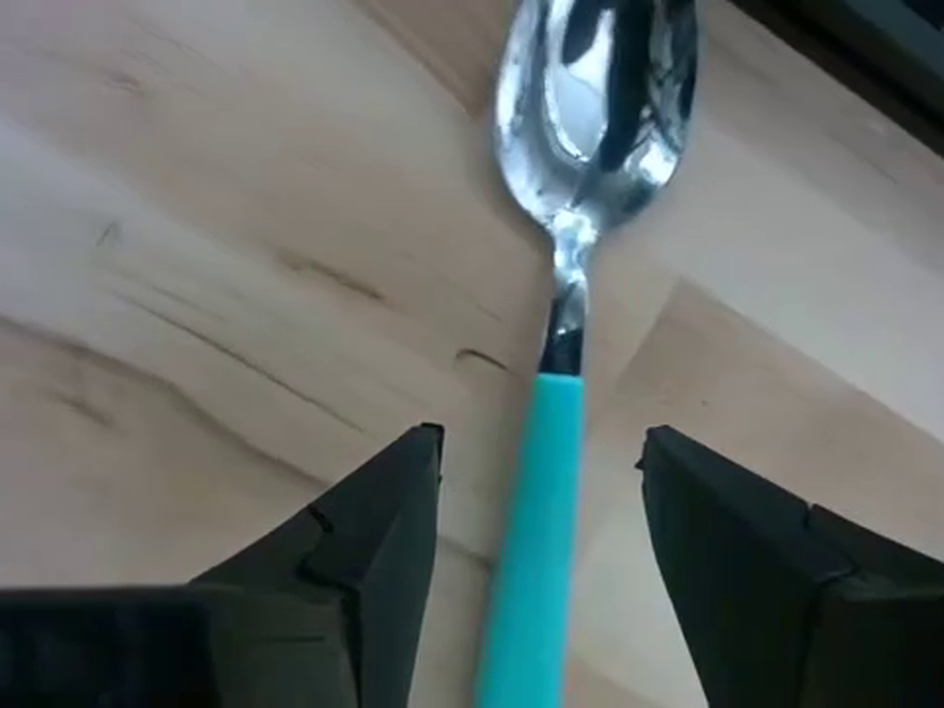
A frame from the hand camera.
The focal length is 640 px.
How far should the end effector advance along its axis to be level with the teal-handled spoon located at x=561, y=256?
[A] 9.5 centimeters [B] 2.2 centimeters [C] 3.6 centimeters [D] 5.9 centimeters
C
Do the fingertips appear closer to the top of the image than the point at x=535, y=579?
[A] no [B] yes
B
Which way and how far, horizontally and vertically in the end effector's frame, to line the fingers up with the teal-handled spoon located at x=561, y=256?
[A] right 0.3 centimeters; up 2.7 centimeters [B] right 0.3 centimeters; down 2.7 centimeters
A
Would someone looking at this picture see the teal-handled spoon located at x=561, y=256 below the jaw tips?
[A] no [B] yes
A
